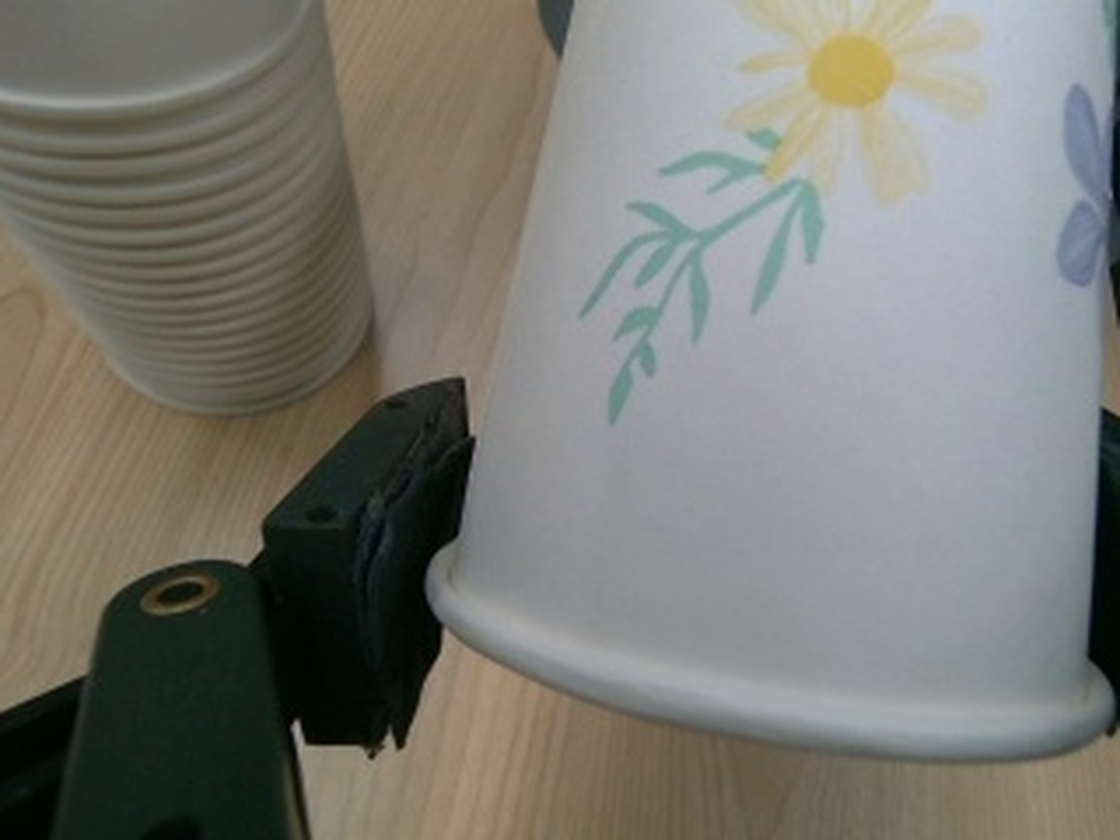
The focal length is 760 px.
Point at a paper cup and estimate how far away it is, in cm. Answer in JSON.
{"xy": [771, 554], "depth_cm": 6.1}
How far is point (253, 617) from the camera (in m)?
0.064
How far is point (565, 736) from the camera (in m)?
0.184
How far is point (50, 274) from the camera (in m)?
0.161
